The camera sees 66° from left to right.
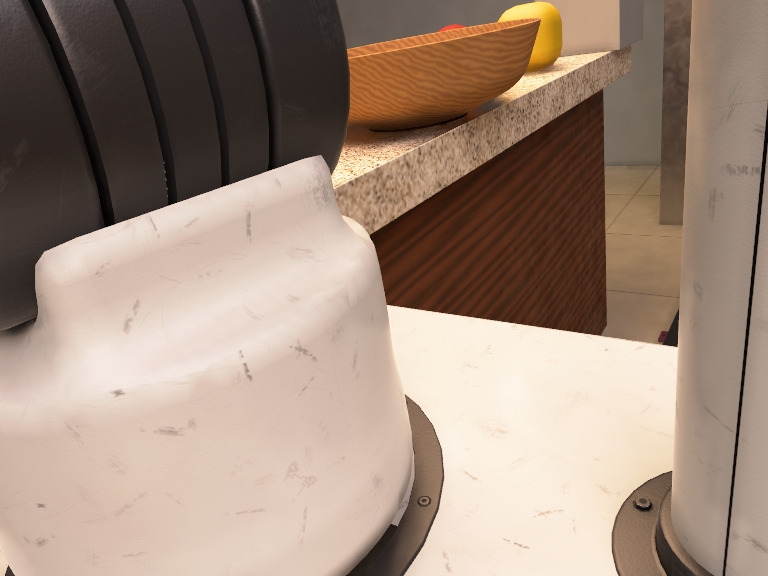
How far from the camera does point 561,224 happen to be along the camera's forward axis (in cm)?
153.5

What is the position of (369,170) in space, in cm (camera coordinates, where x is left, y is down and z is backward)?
(1.9, -15.1, -75.1)

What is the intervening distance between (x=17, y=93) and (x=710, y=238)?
161 millimetres

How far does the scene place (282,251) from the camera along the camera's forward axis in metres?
0.19

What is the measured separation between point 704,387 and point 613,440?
0.354 feet

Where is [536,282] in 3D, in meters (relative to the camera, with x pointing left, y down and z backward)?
(-0.373, -0.013, -1.434)

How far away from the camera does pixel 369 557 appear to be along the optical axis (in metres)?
0.22

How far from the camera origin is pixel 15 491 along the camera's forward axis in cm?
16.7

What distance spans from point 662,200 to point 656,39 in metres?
1.25

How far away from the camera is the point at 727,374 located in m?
0.15

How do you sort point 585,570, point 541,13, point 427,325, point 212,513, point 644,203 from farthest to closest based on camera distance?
point 644,203 > point 541,13 > point 427,325 > point 585,570 > point 212,513

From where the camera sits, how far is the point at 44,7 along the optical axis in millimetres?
133

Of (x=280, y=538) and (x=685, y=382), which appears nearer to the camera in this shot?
(x=685, y=382)

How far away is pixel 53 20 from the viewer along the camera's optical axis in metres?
0.13

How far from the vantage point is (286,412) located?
0.575 feet

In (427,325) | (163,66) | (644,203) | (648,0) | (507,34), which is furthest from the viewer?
(648,0)

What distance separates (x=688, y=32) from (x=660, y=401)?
106.15 inches

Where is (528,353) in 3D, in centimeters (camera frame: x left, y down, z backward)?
(-8.1, 3.7, -32.8)

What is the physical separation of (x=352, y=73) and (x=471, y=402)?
649 mm

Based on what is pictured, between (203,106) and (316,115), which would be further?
(316,115)

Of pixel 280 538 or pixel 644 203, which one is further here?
pixel 644 203

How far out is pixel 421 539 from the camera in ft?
0.73

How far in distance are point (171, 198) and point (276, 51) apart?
0.05 meters
